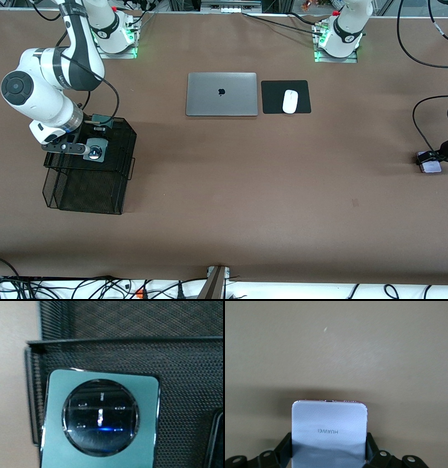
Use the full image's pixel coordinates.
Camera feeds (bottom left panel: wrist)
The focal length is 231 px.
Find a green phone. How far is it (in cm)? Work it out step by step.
Pixel: (98, 464)
Endpoints: (40, 457), (153, 467)
Apparent size = sqrt((153 - 40)^2 + (467 - 457)^2) = 113 px
Actual size: about 6.8 cm
Distance from the camera = focal length * actual size / apparent size = 231 * 6.8 / 113 = 13.9 cm
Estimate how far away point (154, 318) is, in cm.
31.3
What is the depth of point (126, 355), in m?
0.258
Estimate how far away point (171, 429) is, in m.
0.289
